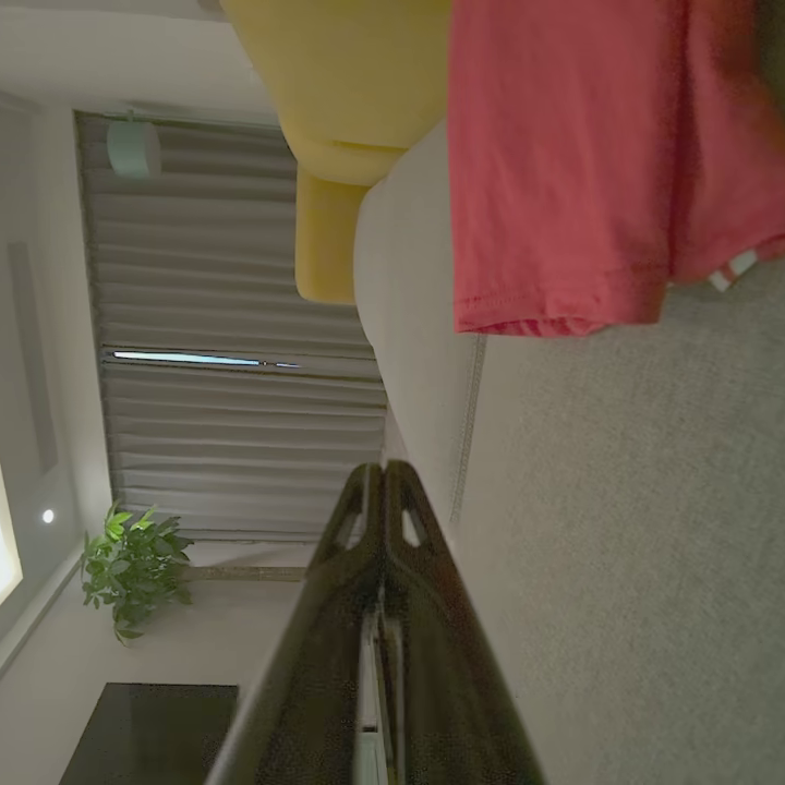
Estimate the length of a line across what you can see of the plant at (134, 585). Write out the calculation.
Real size ≈ 73.4 cm
Edge pixels: (134, 638), (136, 519)
Size in pixels = √((136 - 134)² + (638 - 519)²) = 119 px
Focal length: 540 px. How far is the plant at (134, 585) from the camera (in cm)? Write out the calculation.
Depth = focal length · real size / size in pixels = 540 · 73.4 / 119 = 333.1 cm
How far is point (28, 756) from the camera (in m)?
2.520
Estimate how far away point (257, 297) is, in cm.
361.2
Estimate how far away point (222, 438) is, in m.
3.995
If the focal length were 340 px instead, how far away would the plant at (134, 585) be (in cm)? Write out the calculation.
Depth = focal length · real size / size in pixels = 340 · 73.4 / 119 = 209.7 cm
